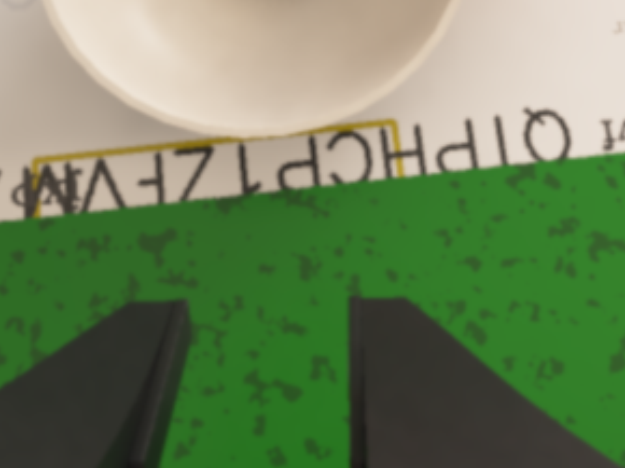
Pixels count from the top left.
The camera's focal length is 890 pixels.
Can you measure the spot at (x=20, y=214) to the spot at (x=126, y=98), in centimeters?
6.9
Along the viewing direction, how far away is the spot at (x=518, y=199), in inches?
12.8
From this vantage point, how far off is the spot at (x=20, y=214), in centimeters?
32.9
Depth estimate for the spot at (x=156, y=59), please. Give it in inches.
12.8
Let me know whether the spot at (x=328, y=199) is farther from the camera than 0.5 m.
no
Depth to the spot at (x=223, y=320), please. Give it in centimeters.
32.1
